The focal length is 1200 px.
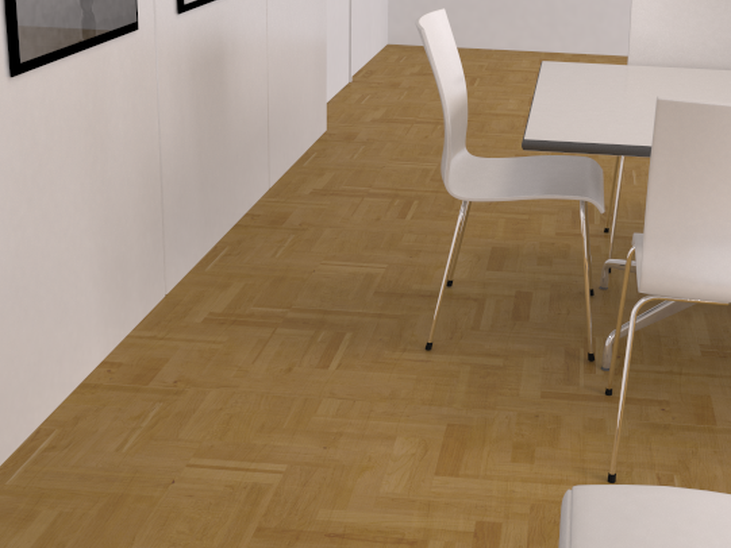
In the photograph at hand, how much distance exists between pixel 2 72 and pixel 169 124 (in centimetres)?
112

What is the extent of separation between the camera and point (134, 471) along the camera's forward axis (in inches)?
113

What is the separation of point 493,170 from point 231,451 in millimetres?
1240

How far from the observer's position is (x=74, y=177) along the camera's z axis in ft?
10.4

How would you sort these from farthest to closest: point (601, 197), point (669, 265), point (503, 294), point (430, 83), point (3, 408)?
point (430, 83), point (503, 294), point (601, 197), point (3, 408), point (669, 265)

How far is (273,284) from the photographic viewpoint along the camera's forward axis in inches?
159

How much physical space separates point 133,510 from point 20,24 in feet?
3.65

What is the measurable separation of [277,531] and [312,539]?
83 mm

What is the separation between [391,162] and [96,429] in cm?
279

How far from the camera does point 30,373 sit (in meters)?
3.01

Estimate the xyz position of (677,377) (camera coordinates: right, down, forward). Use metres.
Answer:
(0.88, 0.29, 3.34)

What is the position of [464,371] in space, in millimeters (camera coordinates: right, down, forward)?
(278, 275, 3377)

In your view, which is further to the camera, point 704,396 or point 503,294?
point 503,294

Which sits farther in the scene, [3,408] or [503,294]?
[503,294]

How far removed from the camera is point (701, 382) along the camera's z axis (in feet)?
10.8

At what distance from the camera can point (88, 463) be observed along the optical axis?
2.91 m

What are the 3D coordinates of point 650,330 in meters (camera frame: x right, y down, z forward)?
(0.88, 0.18, 3.66)

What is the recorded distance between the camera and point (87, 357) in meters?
3.35

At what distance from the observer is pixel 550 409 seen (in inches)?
124

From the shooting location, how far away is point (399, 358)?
3.47 meters

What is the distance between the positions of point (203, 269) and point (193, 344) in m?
0.66

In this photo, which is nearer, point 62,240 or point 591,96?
point 62,240

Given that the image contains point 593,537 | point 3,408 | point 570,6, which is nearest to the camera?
point 593,537
